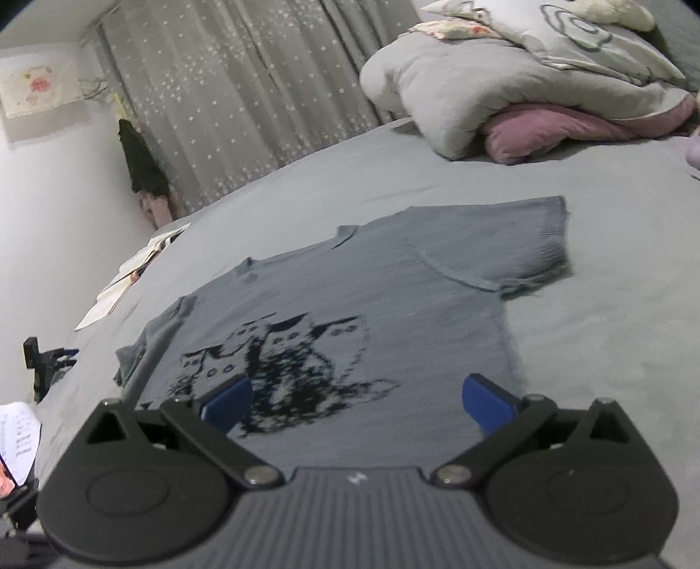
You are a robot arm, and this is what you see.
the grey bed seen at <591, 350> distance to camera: 16.5 centimetres
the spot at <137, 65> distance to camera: 162.8 centimetres
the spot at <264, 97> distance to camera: 192.5 centimetres
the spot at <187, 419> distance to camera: 7.7 centimetres
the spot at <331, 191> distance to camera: 68.3 centimetres
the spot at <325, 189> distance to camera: 71.3 centimetres
